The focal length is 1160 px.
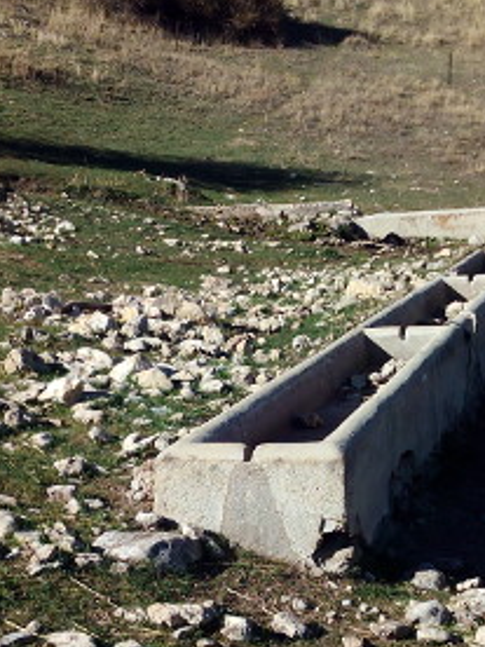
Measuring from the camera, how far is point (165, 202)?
1632 centimetres

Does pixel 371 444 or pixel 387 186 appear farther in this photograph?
pixel 387 186

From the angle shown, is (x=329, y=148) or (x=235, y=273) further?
(x=329, y=148)

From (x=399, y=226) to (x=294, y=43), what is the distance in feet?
61.5

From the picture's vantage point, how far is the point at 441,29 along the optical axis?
123 feet

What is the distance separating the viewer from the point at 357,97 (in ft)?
90.3

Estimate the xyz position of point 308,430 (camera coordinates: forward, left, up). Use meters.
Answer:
(6.83, -0.39, -0.63)

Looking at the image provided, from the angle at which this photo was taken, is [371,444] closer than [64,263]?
Yes

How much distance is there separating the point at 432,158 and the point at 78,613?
65.6 feet

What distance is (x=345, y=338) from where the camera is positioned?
26.7ft

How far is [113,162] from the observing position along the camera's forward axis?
18.4 metres

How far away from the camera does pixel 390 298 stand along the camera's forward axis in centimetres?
1078

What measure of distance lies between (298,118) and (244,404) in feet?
64.5

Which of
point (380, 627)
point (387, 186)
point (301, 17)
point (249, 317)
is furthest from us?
point (301, 17)

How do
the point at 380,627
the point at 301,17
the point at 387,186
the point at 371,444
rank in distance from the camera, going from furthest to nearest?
the point at 301,17, the point at 387,186, the point at 371,444, the point at 380,627

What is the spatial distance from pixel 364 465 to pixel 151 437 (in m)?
1.39

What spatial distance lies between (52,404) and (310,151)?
16221 mm

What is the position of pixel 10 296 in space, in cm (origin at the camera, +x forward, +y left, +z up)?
(957, 188, 21)

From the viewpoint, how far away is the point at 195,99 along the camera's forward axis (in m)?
25.5

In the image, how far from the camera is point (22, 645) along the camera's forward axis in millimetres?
4068

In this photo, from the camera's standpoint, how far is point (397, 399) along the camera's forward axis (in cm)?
625

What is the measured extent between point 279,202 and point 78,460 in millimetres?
11960

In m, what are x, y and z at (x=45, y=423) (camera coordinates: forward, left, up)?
(6.70, 1.13, -0.58)
